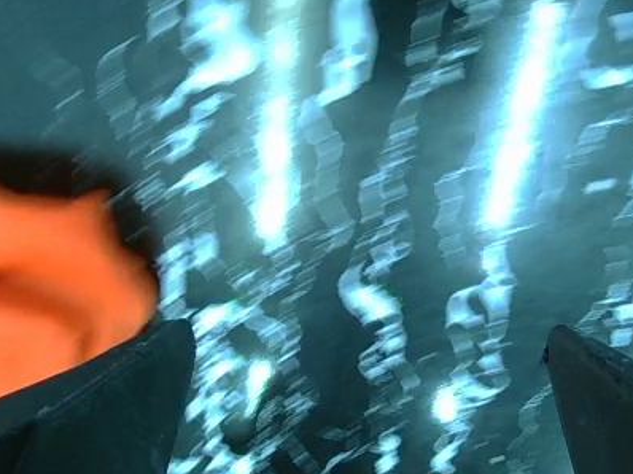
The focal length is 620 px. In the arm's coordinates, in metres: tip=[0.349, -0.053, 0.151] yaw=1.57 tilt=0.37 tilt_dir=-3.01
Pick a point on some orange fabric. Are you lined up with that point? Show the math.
Orange fabric: pixel (0, 287)
Spot straight below the gripper: (391, 144)
Error right in the picture ≈ -0.174 m
Error up in the picture ≈ -0.060 m
Picture right, in the arm's axes = (cos(yaw), sin(yaw)) = (cos(1.57), sin(1.57)) = (0.001, 1.000)
Picture up, in the arm's axes = (-sin(yaw), cos(yaw)) = (-1.000, 0.001)
Move = error right · picture right + error up · picture up = -0.174 · (0.001, 1.000) + (-0.060) · (-1.000, 0.001) = (0.060, -0.174) m
New position = tip + move = (0.349, -0.053) + (0.060, -0.174) = (0.409, -0.227) m
Length of the move = √(0.060² + (-0.174)²) = 0.184 m
Lined up (within 0.02 m)? 0.184 ≥ 0.02, so no
